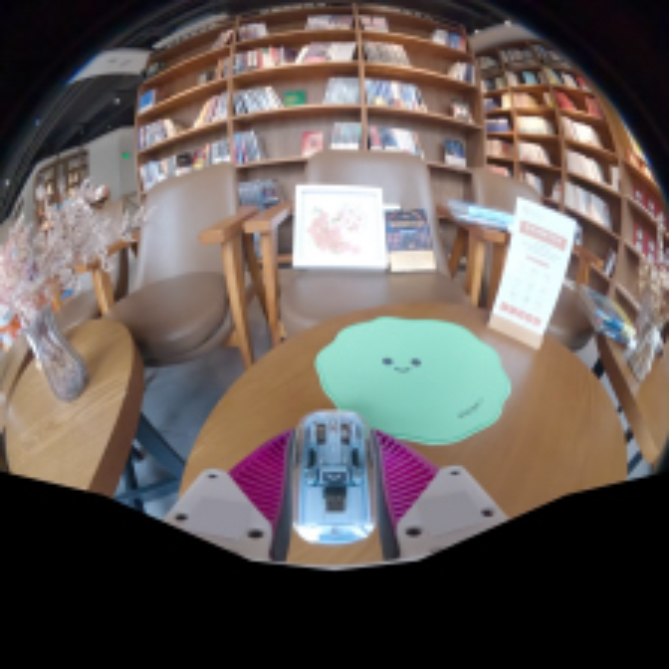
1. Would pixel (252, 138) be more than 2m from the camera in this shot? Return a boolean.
false
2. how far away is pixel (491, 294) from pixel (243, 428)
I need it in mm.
788mm
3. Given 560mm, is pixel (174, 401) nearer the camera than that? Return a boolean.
false
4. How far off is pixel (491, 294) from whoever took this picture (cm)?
71.8cm
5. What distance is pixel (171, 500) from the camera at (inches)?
22.2in
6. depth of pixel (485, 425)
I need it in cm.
23.6cm
